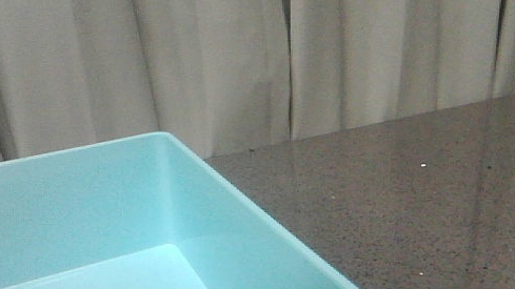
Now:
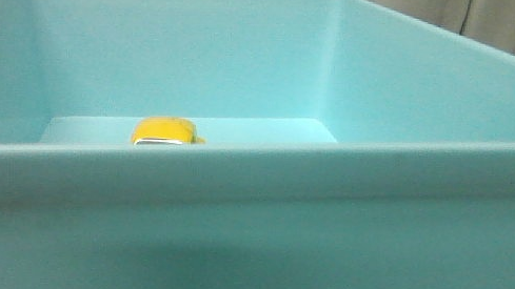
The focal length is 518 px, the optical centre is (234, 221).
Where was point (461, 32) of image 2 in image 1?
[290, 108]
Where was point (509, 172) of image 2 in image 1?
out of view
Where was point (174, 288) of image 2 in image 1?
out of view
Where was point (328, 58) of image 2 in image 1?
[165, 191]
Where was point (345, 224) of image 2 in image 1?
out of view
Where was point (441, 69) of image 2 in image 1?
[252, 231]
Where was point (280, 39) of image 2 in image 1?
[114, 186]
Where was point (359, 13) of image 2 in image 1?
[180, 156]
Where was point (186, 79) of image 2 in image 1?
[29, 245]
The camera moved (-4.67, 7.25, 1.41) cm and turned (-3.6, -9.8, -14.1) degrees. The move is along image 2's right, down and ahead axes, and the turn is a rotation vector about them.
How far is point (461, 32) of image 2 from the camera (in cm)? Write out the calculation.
Match in image 1: (290, 108)
Lens distortion: small
Without the rotation = (290, 108) rotated by (3.6, 9.8, 14.1) degrees = (415, 98)
Shift in y = 98 - 32 = 66 px
Pixels from centre = 98 - 221 = -123 px
Depth = (focal length * move down - pixels from centre * move ahead) / shift = (518 * 7.25 - (-123) * 1.41) / 66 = (3755.5 - (-173.43)) / 66 = 3928.93 / 66 = 59.5 cm
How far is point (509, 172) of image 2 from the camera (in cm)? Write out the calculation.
Match in image 1: out of view, so can't triangulate
Estimated depth: about 12.9 cm
